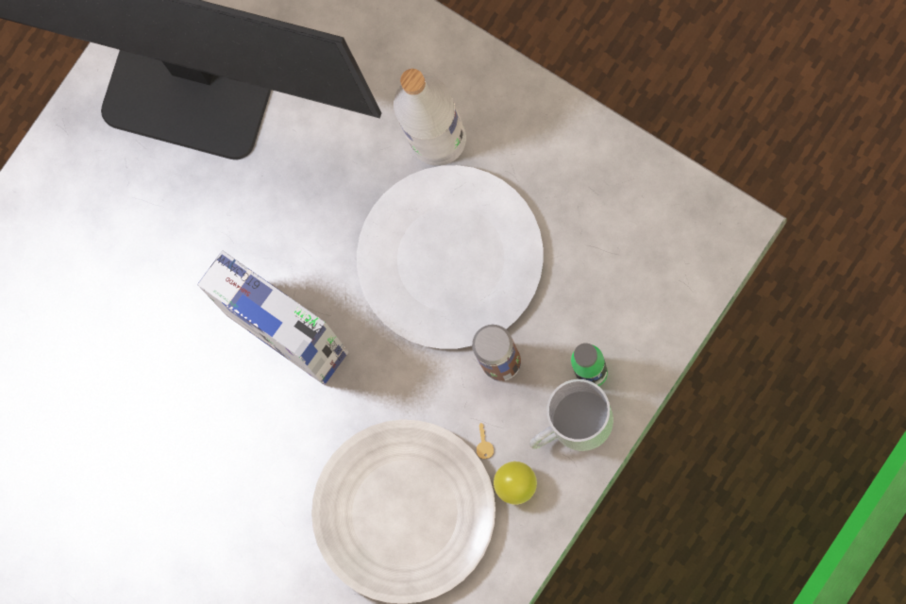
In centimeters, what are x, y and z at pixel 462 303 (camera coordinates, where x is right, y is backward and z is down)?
(1.3, -411.4, 0.2)

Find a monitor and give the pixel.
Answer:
(201, 66)

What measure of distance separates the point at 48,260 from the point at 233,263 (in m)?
0.369

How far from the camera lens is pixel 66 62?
16.951 feet

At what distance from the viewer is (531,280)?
4.099 m

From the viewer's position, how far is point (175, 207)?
4187 mm

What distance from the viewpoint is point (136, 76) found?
13.839 ft

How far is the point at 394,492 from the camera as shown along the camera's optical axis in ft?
13.368

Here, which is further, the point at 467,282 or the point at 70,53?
the point at 70,53

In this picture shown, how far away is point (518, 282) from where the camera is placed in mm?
4104

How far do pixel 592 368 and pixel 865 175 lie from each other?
45.85 inches

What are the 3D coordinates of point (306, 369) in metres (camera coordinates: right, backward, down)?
(-0.193, -4.051, 0.089)

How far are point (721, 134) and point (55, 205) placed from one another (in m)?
1.287

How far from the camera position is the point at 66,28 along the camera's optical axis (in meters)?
4.069

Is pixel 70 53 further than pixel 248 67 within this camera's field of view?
Yes

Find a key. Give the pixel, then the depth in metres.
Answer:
[484, 445], 4.075 metres

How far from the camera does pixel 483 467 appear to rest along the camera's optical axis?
404.9 centimetres

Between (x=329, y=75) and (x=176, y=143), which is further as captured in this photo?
(x=176, y=143)

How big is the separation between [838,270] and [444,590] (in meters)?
1.209
